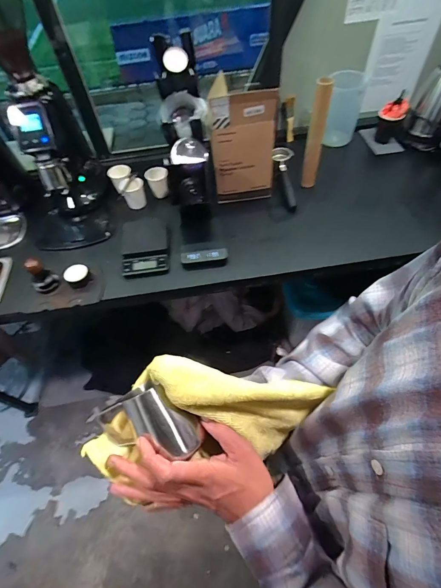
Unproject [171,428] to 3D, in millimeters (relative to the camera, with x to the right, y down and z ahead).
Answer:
(-55, 151, 350)

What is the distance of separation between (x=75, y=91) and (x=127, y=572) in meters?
1.729

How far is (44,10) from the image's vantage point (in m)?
0.842

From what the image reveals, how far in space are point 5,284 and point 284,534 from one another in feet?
3.099

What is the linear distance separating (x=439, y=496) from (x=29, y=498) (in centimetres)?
174.3

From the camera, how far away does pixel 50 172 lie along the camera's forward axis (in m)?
0.852

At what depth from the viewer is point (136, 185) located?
3.208ft

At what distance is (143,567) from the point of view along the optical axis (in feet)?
4.017

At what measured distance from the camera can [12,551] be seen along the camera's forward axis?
1313 mm

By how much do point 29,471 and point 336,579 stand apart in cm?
161.5

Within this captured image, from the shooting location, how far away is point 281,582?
1.011 ft

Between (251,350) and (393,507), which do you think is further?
(251,350)

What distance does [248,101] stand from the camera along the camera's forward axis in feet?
2.454

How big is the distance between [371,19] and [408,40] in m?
0.174

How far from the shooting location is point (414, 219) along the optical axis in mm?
1051

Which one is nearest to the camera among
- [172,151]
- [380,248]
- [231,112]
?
[231,112]

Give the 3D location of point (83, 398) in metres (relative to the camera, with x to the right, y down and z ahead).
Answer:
(-0.709, 0.542, 1.611)

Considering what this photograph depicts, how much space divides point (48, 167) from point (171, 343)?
3.375ft

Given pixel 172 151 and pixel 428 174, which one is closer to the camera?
pixel 172 151

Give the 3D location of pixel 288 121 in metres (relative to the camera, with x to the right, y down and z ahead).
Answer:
(0.251, -0.640, 1.154)

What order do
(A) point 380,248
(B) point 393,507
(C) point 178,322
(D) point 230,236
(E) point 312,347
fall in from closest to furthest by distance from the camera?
(B) point 393,507
(E) point 312,347
(D) point 230,236
(A) point 380,248
(C) point 178,322

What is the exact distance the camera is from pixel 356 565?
0.853 feet

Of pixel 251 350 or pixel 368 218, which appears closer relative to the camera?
pixel 368 218
